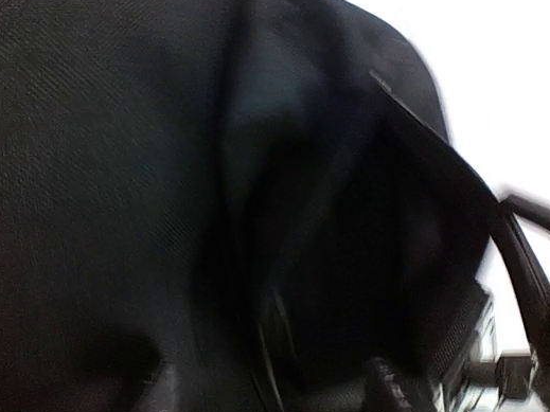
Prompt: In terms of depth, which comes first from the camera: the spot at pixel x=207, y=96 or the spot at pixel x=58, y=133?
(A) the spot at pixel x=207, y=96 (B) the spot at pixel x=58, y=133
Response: B

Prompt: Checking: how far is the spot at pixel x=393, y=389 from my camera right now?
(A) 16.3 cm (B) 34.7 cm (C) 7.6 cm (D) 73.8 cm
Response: C

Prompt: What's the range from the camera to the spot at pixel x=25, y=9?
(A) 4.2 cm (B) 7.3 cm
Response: B

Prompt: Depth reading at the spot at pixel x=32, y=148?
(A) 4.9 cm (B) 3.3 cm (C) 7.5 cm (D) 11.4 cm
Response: C

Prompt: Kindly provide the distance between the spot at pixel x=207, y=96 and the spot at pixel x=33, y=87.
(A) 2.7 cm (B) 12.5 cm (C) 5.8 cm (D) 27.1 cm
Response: C

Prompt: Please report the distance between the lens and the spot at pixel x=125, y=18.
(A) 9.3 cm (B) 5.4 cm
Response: A

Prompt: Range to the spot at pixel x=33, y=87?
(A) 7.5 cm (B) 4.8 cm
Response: A

